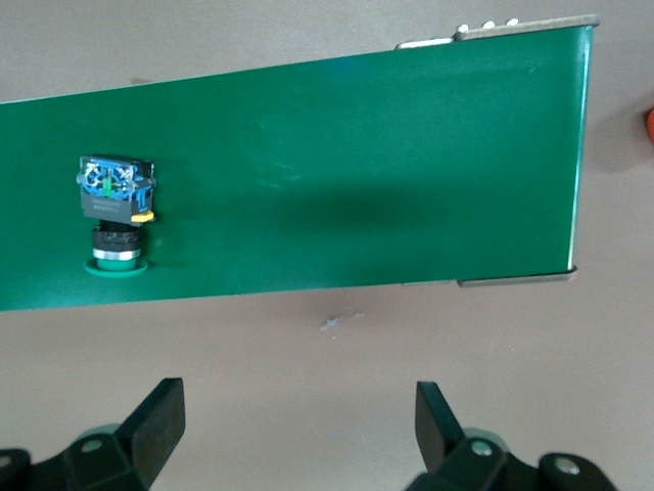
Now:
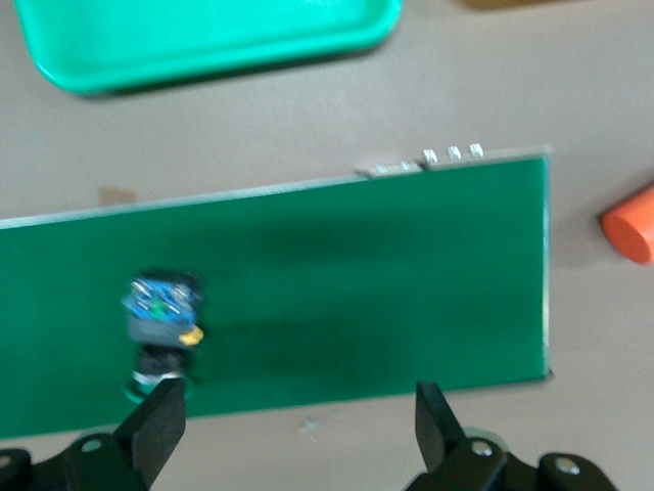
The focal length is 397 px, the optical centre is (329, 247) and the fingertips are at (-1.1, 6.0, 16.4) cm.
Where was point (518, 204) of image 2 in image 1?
[553, 79]
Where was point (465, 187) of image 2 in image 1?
[496, 58]
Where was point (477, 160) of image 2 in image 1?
[513, 27]
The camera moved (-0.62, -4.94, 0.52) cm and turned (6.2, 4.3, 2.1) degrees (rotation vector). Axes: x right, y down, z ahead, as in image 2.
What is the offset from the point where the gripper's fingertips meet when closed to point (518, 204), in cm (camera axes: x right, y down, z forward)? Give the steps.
Match in image 1: (553, 79)
Lens distortion: small
Without the rotation = (553, 79) rotated by (-6.2, -4.3, -2.1) degrees = (503, 126)
Disparity in y = 126 − 204 = -78 px
Pixels from centre = 126 − 247 = -121 px
Depth = (focal length × move down − pixels from centre × move ahead) / disparity = (397 × (-4.94) − (-121) × 0.52) / (-78) = (-1961.18 − (-62.92)) / (-78) = -1898.26 / (-78) = 24.3 cm
Right of the camera = (x − centre x) × depth / focal length = (518 − 329) × 24.3 / 397 = 11.6 cm
Down from the camera = (y − centre y) × depth / focal length = (204 − 247) × 24.3 / 397 = -2.6 cm
From the fingertips = (right, down, depth) − fingertips = (11.6, -2.6, 24.3) − (-1.1, 6.0, 16.4) = (12.7, -8.6, 7.9) cm
Would closing now pinch that exact spot? no
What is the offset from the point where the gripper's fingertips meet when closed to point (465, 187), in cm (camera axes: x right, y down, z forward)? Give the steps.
Match in image 1: (496, 58)
Lens distortion: small
Without the rotation = (496, 58) rotated by (-6.2, -4.3, -2.1) degrees = (450, 108)
Disparity in y = 108 − 187 = -79 px
Pixels from centre = 108 − 247 = -139 px
Depth = (focal length × move down − pixels from centre × move ahead) / disparity = (397 × (-4.94) − (-139) × 0.52) / (-79) = (-1961.18 − (-72.28)) / (-79) = -1888.9 / (-79) = 23.9 cm
Right of the camera = (x − centre x) × depth / focal length = (465 − 329) × 23.9 / 397 = 8.2 cm
Down from the camera = (y − centre y) × depth / focal length = (187 − 247) × 23.9 / 397 = -3.6 cm
From the fingertips = (right, down, depth) − fingertips = (8.2, -3.6, 23.9) − (-1.1, 6.0, 16.4) = (9.3, -9.6, 7.5) cm
Would closing now pinch that exact spot? no
